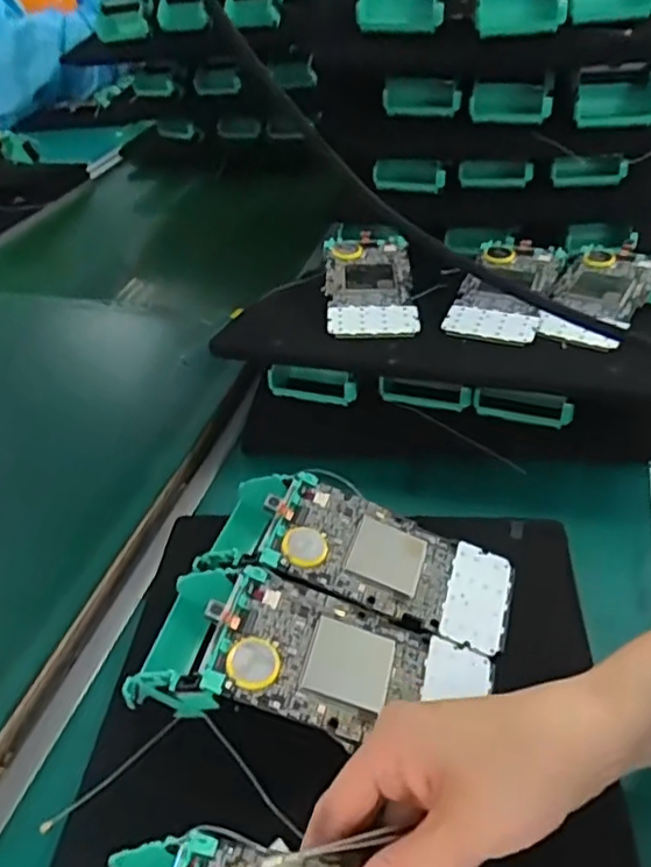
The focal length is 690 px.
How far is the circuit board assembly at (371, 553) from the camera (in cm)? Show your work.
Endpoints: (230, 514), (509, 599)
Physical size ≈ 16.5 cm
Apparent size = sqrt((509 - 230)^2 + (599 - 514)^2) = 292 px
Depth = focal length * physical size / apparent size = 690 * 16.5 / 292 = 39.0 cm
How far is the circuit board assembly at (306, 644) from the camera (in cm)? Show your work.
Endpoints: (159, 635), (488, 690)
Physical size ≈ 16.4 cm
Apparent size = sqrt((488 - 159)^2 + (690 - 635)^2) = 334 px
Depth = focal length * physical size / apparent size = 690 * 16.4 / 334 = 33.9 cm
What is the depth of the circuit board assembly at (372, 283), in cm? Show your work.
Endpoints: (372, 228), (372, 339)
Physical size ≈ 8.6 cm
Apparent size = 339 - 228 = 111 px
Depth = focal length * physical size / apparent size = 690 * 8.6 / 111 = 53.5 cm
